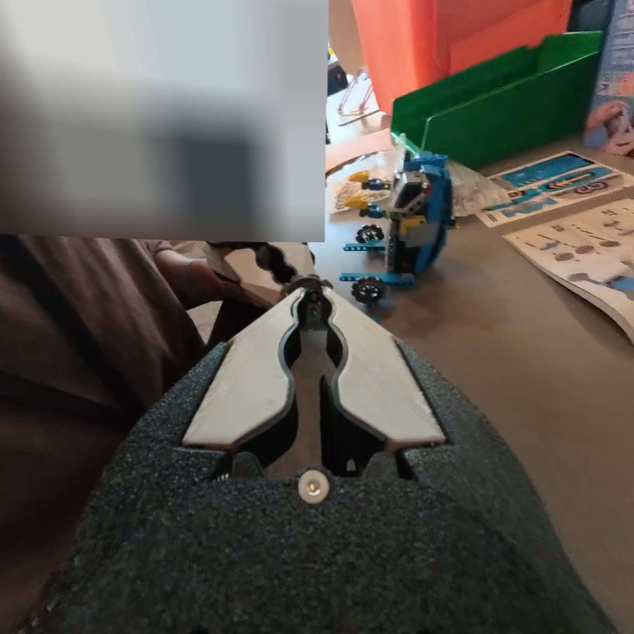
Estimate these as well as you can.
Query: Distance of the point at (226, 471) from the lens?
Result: 6.1 cm
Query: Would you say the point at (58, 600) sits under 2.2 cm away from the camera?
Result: No
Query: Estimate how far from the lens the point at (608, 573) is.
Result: 13.7 cm
